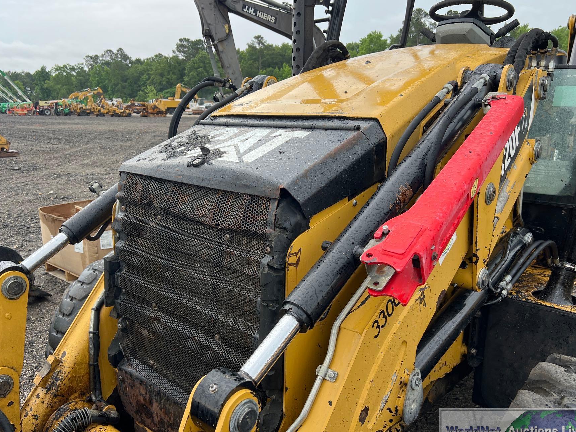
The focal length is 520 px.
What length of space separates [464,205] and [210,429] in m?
1.01

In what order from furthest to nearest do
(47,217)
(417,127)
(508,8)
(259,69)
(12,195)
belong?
(259,69)
(12,195)
(47,217)
(508,8)
(417,127)

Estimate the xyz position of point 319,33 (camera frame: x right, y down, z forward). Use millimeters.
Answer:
(490, -2846, 8087)

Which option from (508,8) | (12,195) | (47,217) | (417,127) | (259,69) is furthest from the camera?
(259,69)

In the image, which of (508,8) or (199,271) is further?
(508,8)

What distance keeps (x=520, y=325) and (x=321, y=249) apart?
3.86 feet

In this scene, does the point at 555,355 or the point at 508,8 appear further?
the point at 508,8

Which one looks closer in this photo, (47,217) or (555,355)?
(555,355)

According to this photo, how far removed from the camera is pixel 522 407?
1.75 metres

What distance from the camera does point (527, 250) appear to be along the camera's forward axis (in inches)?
98.6

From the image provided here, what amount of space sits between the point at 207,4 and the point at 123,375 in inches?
294

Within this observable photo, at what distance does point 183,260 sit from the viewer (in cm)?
192

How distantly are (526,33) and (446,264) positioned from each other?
121cm

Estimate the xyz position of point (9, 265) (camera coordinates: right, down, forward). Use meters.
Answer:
(-1.10, 0.19, 1.99)

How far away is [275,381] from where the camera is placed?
5.57 feet

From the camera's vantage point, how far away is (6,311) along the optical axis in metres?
1.97

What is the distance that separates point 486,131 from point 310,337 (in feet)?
3.09

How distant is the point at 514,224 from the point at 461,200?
1148mm

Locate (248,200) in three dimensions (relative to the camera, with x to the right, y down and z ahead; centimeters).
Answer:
(-13, -5, 171)

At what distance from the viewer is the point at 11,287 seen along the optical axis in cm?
197

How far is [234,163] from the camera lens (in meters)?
1.81

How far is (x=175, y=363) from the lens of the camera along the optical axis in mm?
2010

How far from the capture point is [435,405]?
3245 mm
